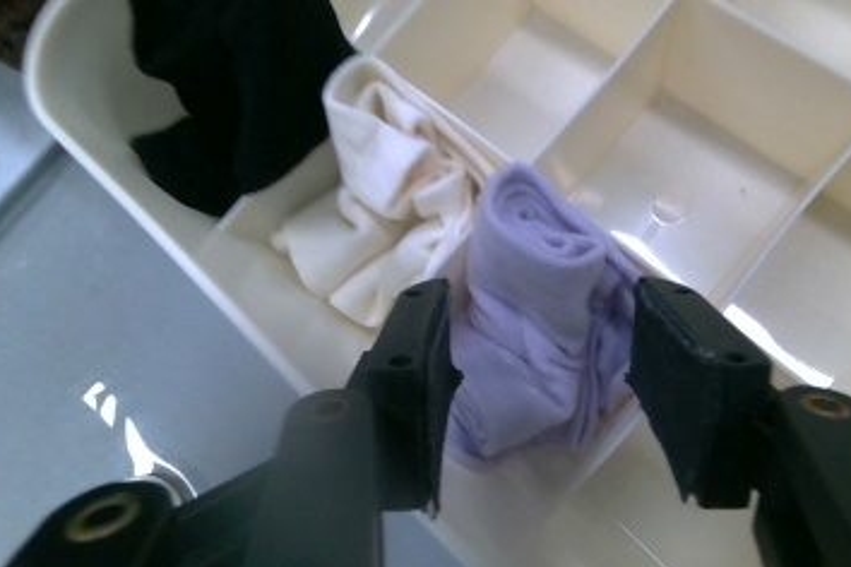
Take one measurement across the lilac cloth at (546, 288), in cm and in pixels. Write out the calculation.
Actual span ~ 6.1 cm
Edges: (534, 438), (554, 189)
Span in the image = sqrt((554 - 534)**2 + (438 - 189)**2) = 250 px
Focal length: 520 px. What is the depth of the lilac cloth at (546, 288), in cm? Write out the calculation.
Depth = focal length * actual span / span in the image = 520 * 6.1 / 250 = 12.7 cm
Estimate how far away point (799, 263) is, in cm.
15.8
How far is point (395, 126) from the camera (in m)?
0.138
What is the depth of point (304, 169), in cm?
14.6
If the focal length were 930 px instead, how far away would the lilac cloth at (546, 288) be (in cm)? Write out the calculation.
Depth = focal length * actual span / span in the image = 930 * 6.1 / 250 = 22.7 cm
